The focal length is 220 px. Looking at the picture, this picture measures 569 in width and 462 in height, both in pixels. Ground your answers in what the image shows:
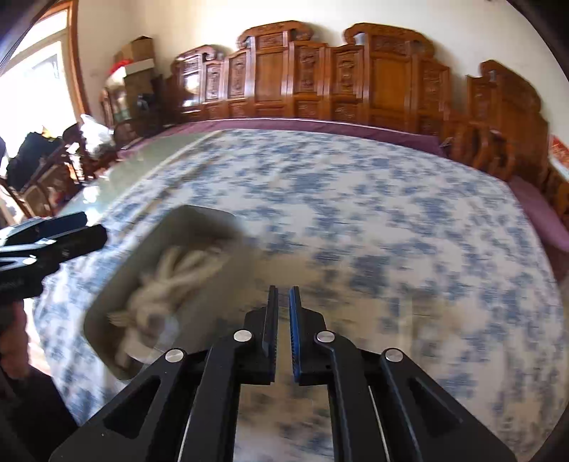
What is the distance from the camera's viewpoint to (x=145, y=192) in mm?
426

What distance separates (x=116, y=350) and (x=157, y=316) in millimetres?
76

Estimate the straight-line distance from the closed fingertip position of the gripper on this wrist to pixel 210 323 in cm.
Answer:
10.7

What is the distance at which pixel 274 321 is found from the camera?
0.300ft

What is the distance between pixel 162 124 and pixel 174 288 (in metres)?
1.932

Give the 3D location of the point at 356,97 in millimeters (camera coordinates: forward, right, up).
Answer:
(967, 398, 778)

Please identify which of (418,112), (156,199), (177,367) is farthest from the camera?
(418,112)

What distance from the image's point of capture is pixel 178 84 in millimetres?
1335

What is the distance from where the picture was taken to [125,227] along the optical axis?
0.336m

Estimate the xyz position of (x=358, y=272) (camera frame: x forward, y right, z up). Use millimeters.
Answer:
(238, 85, -37)

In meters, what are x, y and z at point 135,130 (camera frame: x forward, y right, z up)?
(1.306, -1.196, 0.888)

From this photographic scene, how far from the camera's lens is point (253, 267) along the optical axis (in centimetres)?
25.6

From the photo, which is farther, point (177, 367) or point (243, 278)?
point (243, 278)

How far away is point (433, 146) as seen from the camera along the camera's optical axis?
788mm

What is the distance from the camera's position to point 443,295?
0.655ft

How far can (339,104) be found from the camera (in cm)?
102.4

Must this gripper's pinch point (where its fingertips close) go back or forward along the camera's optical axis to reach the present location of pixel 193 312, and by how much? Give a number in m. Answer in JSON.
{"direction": "forward", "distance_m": 0.038}

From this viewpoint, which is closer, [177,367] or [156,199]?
[177,367]

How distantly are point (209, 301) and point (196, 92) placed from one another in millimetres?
1766

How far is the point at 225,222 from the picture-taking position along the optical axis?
0.840 ft

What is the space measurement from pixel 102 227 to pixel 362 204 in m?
0.332

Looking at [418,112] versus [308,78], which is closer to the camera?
[418,112]

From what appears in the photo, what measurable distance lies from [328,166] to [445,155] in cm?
72.5

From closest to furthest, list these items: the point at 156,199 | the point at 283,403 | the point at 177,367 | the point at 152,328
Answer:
the point at 177,367 < the point at 283,403 < the point at 152,328 < the point at 156,199

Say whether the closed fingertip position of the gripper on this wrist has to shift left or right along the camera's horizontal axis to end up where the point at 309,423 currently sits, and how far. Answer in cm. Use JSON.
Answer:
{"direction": "right", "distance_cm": 2.0}

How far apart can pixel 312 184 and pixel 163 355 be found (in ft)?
1.167

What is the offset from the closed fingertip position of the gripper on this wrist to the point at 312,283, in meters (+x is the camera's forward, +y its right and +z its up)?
(0.105, 0.030, -0.011)
